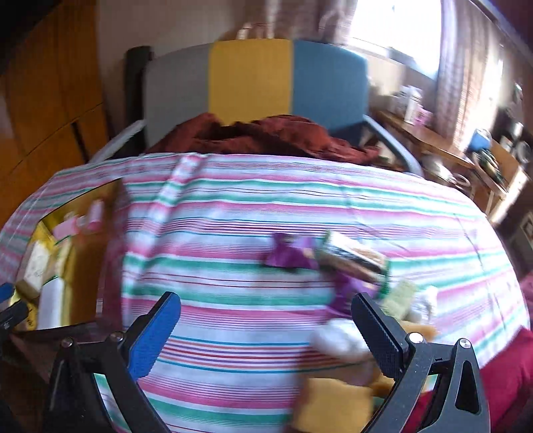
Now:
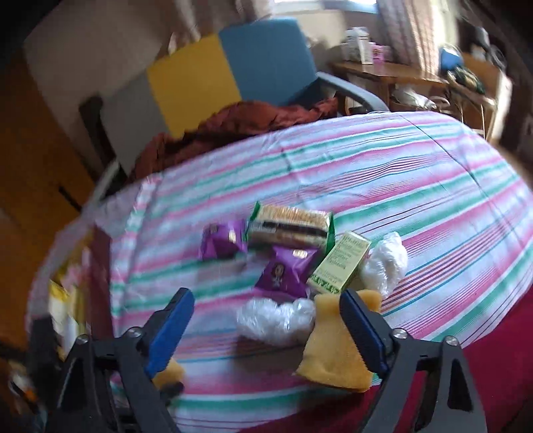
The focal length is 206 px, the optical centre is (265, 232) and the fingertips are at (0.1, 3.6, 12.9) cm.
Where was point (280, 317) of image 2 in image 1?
[358, 338]
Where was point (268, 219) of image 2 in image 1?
[339, 246]
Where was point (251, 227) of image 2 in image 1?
[323, 249]
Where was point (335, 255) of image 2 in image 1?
[394, 293]
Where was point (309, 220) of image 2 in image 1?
[372, 258]
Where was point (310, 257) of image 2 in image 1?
[375, 290]
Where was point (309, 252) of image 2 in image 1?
[372, 285]
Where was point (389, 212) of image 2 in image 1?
[423, 268]
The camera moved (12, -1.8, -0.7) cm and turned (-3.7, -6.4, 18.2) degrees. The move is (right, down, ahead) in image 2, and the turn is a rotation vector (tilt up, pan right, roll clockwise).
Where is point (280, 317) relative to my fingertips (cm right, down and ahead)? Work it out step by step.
Same point in image 1: (358, 338)
Lens distortion: too large to triangulate
Estimated depth ≈ 15.8 cm
Right of the camera ≈ 1.2 cm
Down from the camera ≈ 6.9 cm
Offset = (right, down, depth) - fingertips = (1.2, 6.9, 15.8) - (0.1, 3.6, 12.9) = (1.1, 3.3, 2.9) cm
Between the fingers? no
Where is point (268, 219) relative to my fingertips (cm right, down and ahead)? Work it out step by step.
Same point in image 1: (339, 246)
Lens distortion: small
Corrected for the turn = (339, 246) rotated by (3.7, 6.4, -18.2) degrees = (365, 205)
Shift in x = 365 - 268 = 97 px
Pixels from centre = 365 - 265 = 100 px
Depth = (focal length × move right - pixels from centre × move ahead) / shift = (206 × 12 - 100 × (-0.7)) / 97 = (2472 - (-70)) / 97 = 2542 / 97 = 26.2 cm
Right of the camera = (x - centre x) × depth / focal length = (268 - 265) × 26.2 / 206 = 0.4 cm
Down from the camera = (y - centre y) × depth / focal length = (219 - 232) × 26.2 / 206 = -1.7 cm
Offset = (right, down, depth) - fingertips = (0.4, -1.7, 26.2) - (0.1, 3.6, 12.9) = (0.3, -5.3, 13.3) cm
Between the fingers? no
